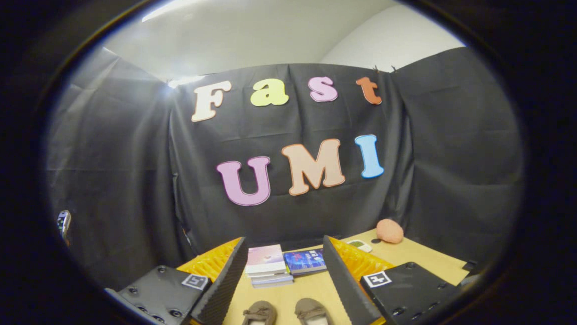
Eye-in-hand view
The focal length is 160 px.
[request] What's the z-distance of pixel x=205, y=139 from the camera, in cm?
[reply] 91.5 centimeters
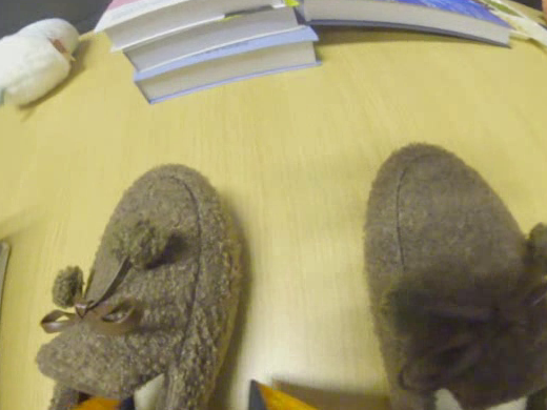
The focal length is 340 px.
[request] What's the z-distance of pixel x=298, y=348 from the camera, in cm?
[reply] 17.3 centimeters
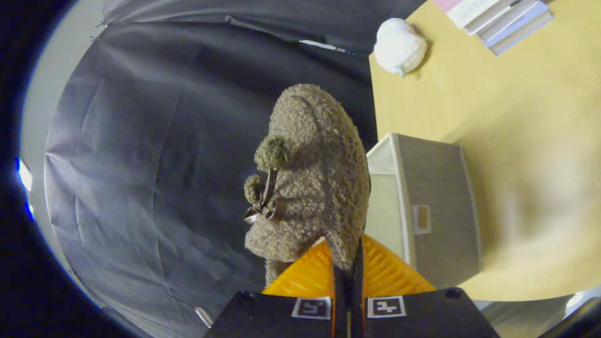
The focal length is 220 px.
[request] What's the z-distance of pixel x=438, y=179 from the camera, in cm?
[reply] 25.8 centimeters
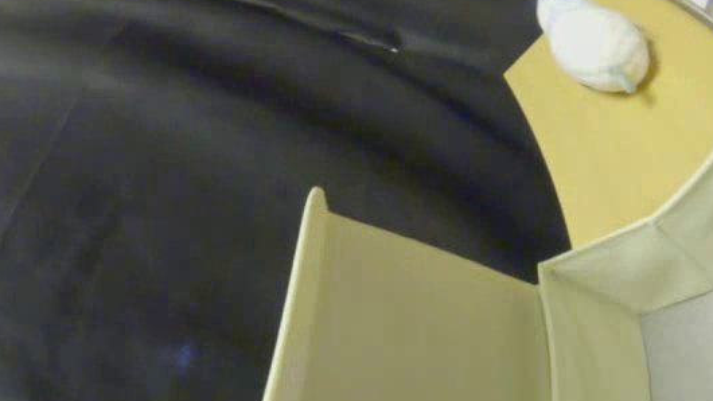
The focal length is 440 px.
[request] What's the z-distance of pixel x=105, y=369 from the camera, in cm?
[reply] 31.1 centimeters
